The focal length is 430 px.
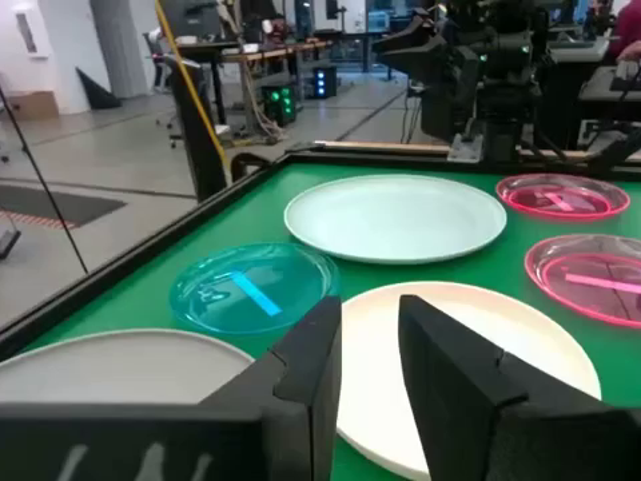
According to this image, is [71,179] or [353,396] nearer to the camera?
[353,396]

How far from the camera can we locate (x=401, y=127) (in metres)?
4.667

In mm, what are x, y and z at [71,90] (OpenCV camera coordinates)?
(-3250, -1962, 5684)

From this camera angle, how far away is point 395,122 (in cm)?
494.5

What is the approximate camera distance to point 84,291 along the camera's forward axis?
411 millimetres

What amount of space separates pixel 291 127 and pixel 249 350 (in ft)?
15.842

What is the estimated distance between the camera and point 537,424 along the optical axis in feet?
0.155

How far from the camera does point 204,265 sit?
453mm

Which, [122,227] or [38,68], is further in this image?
[38,68]

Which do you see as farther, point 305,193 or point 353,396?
point 305,193

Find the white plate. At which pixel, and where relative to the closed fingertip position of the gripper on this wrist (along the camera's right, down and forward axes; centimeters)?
[520, 342], offset (13.6, 5.5, 20.6)

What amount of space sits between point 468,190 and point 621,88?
637mm

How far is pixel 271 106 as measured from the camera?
5062 mm

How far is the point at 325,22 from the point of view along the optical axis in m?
5.465

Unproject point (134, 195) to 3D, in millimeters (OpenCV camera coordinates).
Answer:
(-1398, -336, 3270)

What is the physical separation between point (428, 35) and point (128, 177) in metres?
3.576

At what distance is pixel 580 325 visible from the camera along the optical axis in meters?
0.339

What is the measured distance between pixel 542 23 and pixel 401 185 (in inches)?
11.77
